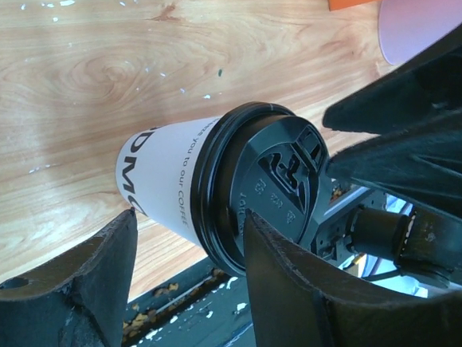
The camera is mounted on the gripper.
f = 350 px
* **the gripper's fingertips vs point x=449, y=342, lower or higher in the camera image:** higher
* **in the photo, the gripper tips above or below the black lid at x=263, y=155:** below
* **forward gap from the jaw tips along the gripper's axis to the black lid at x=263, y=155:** 0.03 meters
